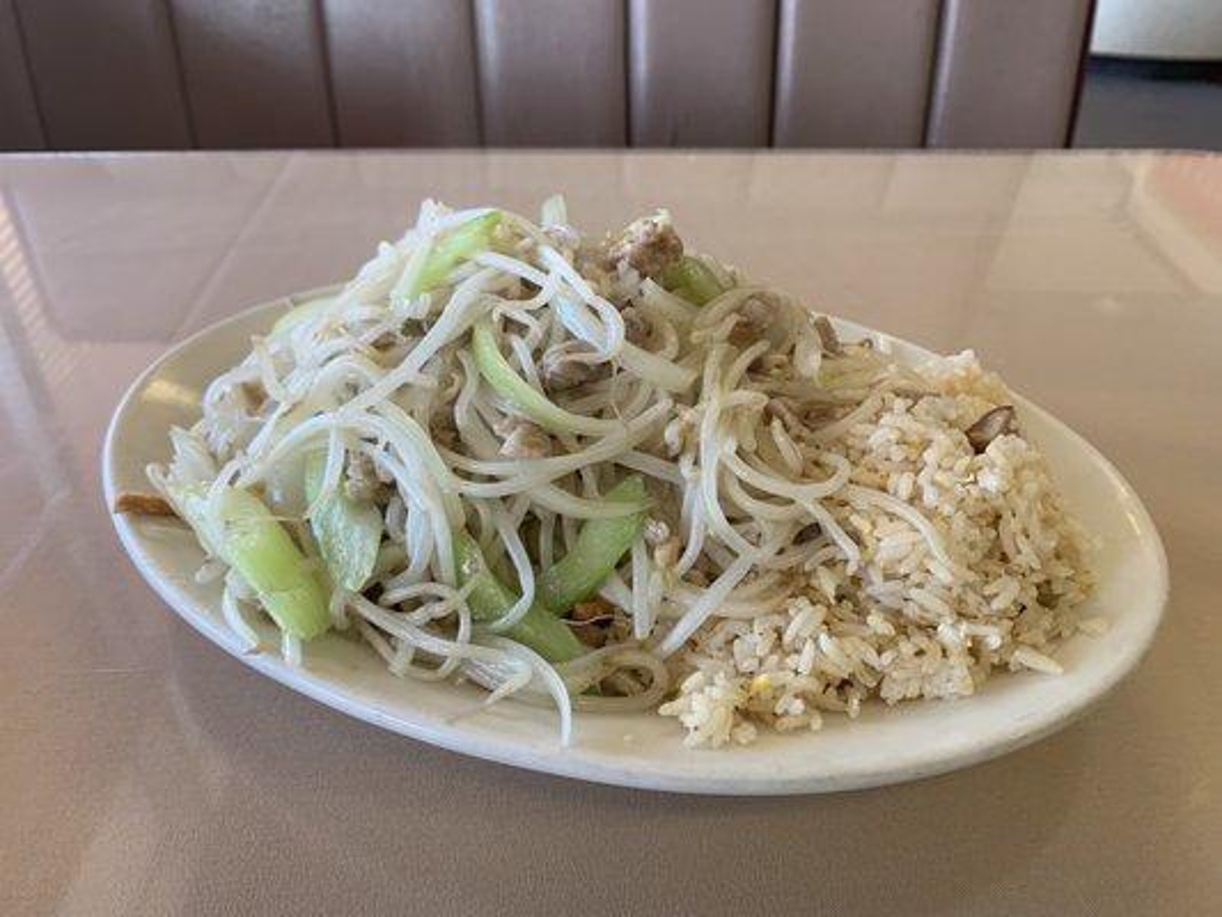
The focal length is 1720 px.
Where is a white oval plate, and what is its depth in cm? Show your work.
Location: (645, 732)
Opposite edges: (131, 558), (1113, 686)
Size in pixels = sqrt((1113 - 131)**2 + (686 - 558)**2) = 990 px
Actual size ~ 26.9 cm
Depth = focal length * actual size / size in pixels = 1720 * 26.9 / 990 = 46.7 cm
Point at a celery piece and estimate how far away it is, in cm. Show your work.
Location: (260, 555)
Opposite edges: (193, 487), (326, 629)
Size in pixels = sqrt((326 - 193)**2 + (629 - 487)**2) = 195 px
Actual size ~ 5.7 cm
Depth = focal length * actual size / size in pixels = 1720 * 5.7 / 195 = 50.3 cm
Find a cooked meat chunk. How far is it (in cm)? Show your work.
Location: (647, 246)
Opposite edges: (608, 260), (677, 234)
Size in pixels = sqrt((677 - 608)**2 + (260 - 234)**2) = 74 px
Actual size ~ 2.3 cm
Depth = focal length * actual size / size in pixels = 1720 * 2.3 / 74 = 53.5 cm
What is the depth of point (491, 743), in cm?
45.2
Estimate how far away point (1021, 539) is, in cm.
50.0
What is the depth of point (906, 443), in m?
0.520
